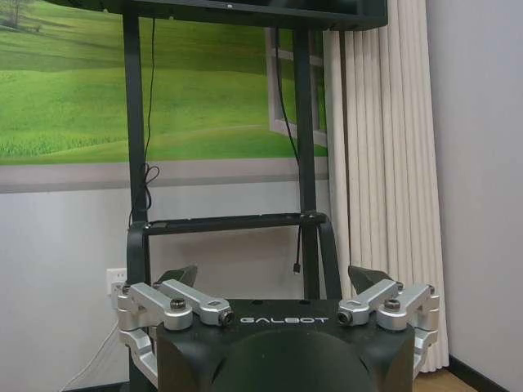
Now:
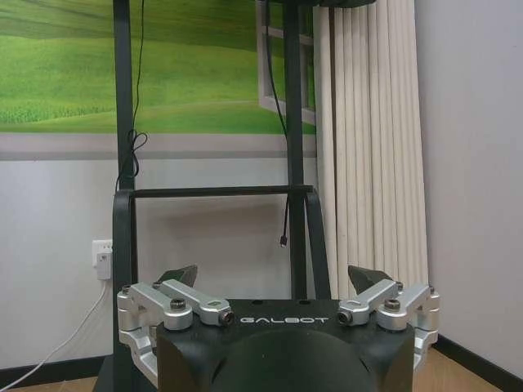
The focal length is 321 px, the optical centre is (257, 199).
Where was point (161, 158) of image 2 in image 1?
[173, 186]
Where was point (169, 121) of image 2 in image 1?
[180, 148]
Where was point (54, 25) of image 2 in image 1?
[66, 58]
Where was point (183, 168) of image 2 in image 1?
[195, 195]
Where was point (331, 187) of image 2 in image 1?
[344, 212]
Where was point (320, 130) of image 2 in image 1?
[332, 154]
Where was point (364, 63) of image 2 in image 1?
[376, 85]
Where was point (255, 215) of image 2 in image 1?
[267, 239]
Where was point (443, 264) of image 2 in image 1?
[460, 288]
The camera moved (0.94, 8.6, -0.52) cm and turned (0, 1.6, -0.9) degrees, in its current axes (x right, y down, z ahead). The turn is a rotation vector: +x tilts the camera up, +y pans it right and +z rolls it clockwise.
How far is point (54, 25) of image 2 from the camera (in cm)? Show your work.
In image 1: (66, 58)
Lens distortion: small
Without the rotation = (66, 58) rotated by (0, -1.6, 0.9) degrees = (56, 52)
Parallax in y = 52 - 25 = 27 px
Pixels from centre = 52 - 199 = -147 px
Depth = (focal length * move down - pixels from centre * move ahead) / parallax = (321 * 8.6 - (-147) * (-0.52)) / 27 = (2760.6 - 76.44) / 27 = 2684.16 / 27 = 99.4 cm
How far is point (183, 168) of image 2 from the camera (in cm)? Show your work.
In image 1: (195, 195)
Lens distortion: small
Without the rotation = (195, 195) rotated by (0, -1.6, 0.9) degrees = (186, 194)
Parallax in y = 194 - 168 = 26 px
Pixels from centre = 194 - 199 = -5 px
Depth = (focal length * move down - pixels from centre * move ahead) / parallax = (321 * 8.6 - (-5) * (-0.52)) / 26 = (2760.6 - 2.6) / 26 = 2758 / 26 = 106.1 cm
